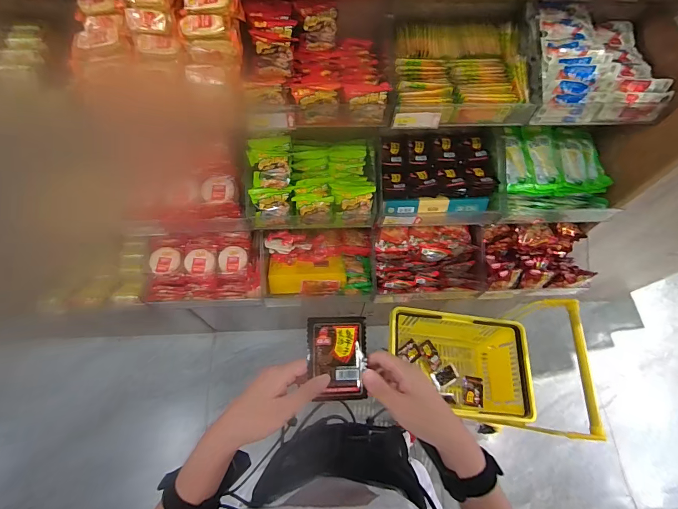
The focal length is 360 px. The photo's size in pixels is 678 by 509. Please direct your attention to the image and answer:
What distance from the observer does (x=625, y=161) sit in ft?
2.893

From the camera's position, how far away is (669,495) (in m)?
1.433

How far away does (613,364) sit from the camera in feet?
4.973

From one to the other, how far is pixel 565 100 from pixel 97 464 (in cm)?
185.6

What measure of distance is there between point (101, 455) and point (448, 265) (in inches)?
57.04

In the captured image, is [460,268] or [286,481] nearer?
[286,481]

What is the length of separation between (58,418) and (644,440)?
7.546 feet

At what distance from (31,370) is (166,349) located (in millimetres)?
515

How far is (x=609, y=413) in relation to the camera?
146.3 cm

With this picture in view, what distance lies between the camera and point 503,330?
1.174 meters

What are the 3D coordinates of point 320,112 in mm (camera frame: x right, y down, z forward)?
(-37, -289, 740)

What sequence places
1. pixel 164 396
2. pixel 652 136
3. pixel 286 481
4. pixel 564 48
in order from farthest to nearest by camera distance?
pixel 164 396, pixel 652 136, pixel 564 48, pixel 286 481

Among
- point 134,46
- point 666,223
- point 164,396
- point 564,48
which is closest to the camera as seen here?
point 134,46

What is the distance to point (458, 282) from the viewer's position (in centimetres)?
101.0

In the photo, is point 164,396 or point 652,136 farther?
point 164,396

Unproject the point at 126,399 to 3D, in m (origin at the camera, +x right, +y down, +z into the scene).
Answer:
(-0.857, 0.587, 1.470)

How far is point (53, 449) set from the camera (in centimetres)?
137.4

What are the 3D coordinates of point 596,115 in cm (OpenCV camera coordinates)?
(54.5, -29.4, 76.9)

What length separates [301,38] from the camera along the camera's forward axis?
776mm

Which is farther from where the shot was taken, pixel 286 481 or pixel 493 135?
pixel 493 135

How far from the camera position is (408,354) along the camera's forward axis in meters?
1.229

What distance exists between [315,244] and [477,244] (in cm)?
44.7

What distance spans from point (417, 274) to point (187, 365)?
1.087 metres
